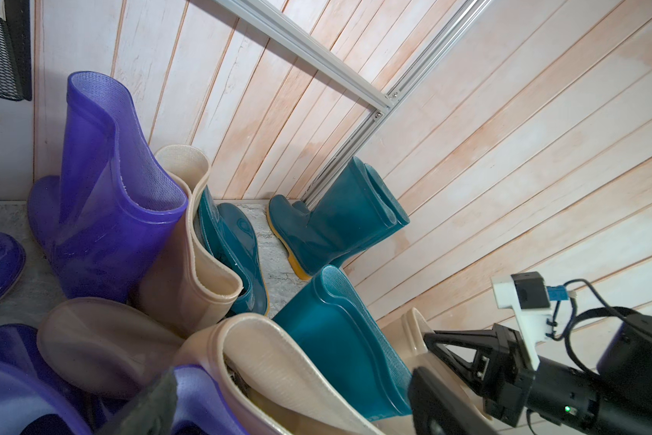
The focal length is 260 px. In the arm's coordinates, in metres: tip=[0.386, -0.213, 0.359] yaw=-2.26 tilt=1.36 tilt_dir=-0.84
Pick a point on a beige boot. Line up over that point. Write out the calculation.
Beige boot: at (190, 289)
Where the gripper would land: (245, 409)
Offset right in the picture ~ -0.030 m
Offset up in the picture ~ 0.089 m
Picture right, in the arm's axes = (cos(yaw), sin(yaw)) = (cos(-2.26), sin(-2.26)) = (-0.636, -0.772)
Picture up, in the arm's axes = (-sin(yaw), cos(yaw)) = (0.772, -0.636)
Move = offset right * picture right + offset up * picture up = -0.030 * (-0.636, -0.772) + 0.089 * (0.772, -0.636) = (0.088, -0.033) m
Goal = tip + move = (0.386, -0.213) + (0.088, -0.033) = (0.474, -0.246) m
Length of the move = sqrt(0.088**2 + (-0.033)**2) = 0.094 m
Lined up before the move (within 0.02 m)? 0.094 >= 0.02, so no
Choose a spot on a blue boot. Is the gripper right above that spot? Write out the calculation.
Blue boot: at (326, 319)
Where the gripper would land: (245, 409)
Offset right in the picture ~ 0.120 m
Offset up in the picture ~ 0.117 m
Picture right, in the arm's axes = (cos(yaw), sin(yaw)) = (cos(-2.26), sin(-2.26)) = (-0.636, -0.772)
Picture up, in the arm's axes = (-sin(yaw), cos(yaw)) = (0.772, -0.636)
Move = offset right * picture right + offset up * picture up = 0.120 * (-0.636, -0.772) + 0.117 * (0.772, -0.636) = (0.014, -0.167) m
Goal = tip + move = (0.386, -0.213) + (0.014, -0.167) = (0.400, -0.380) m
Length of the move = sqrt(0.014**2 + (-0.167)**2) = 0.168 m
Lined up (within 0.02 m)? 0.168 >= 0.02, so no
